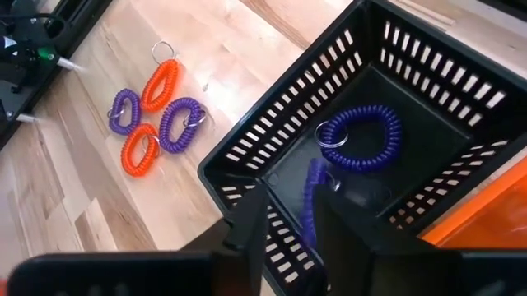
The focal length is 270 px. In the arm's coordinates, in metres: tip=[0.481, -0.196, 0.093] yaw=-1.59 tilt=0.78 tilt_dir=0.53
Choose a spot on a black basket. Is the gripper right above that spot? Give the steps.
Black basket: pixel (272, 132)
Spot straight below the gripper: (343, 208)
Error right in the picture: about -0.039 m
Error up in the picture: about 0.052 m
Picture right, in the arm's axes = (cos(yaw), sin(yaw)) = (cos(-1.59), sin(-1.59)) = (-0.019, -1.000)
Picture up, in the arm's axes = (-sin(yaw), cos(yaw)) = (1.000, -0.019)
Move = error right * picture right + error up * picture up = -0.039 * (-0.019, -1.000) + 0.052 * (1.000, -0.019) = (0.053, 0.038) m
Goal = tip + move = (0.481, -0.196) + (0.053, 0.038) = (0.534, -0.158) m
Length of the move = sqrt(0.053^2 + 0.038^2) = 0.065 m
Lined up (within 0.02 m)? 0.065 >= 0.02, so no
